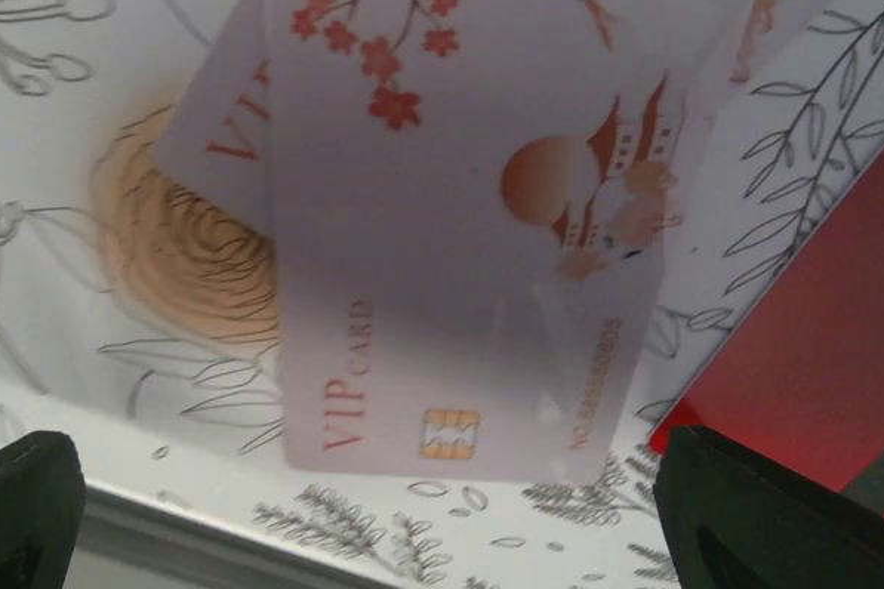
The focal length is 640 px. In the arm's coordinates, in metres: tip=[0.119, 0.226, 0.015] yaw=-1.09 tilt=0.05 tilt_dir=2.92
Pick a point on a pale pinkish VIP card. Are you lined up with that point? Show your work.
Pale pinkish VIP card: at (501, 59)
Spot straight below the gripper: (378, 417)
Offset right in the image ≈ 0.016 m
Offset up in the image ≈ 0.058 m
Image right, in the arm's axes = (cos(yaw), sin(yaw)) = (cos(-1.09), sin(-1.09)) = (0.462, -0.887)
Image up, in the arm's axes = (-sin(yaw), cos(yaw)) = (0.887, 0.462)
Move = offset right × image right + offset up × image up = 0.016 × (0.462, -0.887) + 0.058 × (0.887, 0.462) = (0.059, 0.013) m
New position = tip + move = (0.119, 0.226) + (0.059, 0.013) = (0.178, 0.239) m
Distance to move = √(0.059² + 0.013²) = 0.060 m
Lined up (within 0.02 m)? 0.060 ≥ 0.02, so no
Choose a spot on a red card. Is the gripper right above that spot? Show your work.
Red card: at (841, 385)
Spot straight below the gripper: (378, 417)
Offset right in the image ≈ 0.072 m
Offset up in the image ≈ 0.008 m
Image right, in the arm's axes = (cos(yaw), sin(yaw)) = (cos(-1.09), sin(-1.09)) = (0.462, -0.887)
Image up, in the arm's axes = (-sin(yaw), cos(yaw)) = (0.887, 0.462)
Move = offset right × image right + offset up × image up = 0.072 × (0.462, -0.887) + 0.008 × (0.887, 0.462) = (0.040, -0.060) m
New position = tip + move = (0.119, 0.226) + (0.040, -0.060) = (0.159, 0.166) m
Distance to move = √(0.040² + (-0.060)²) = 0.072 m
Lined up (within 0.02 m)? 0.072 ≥ 0.02, so no
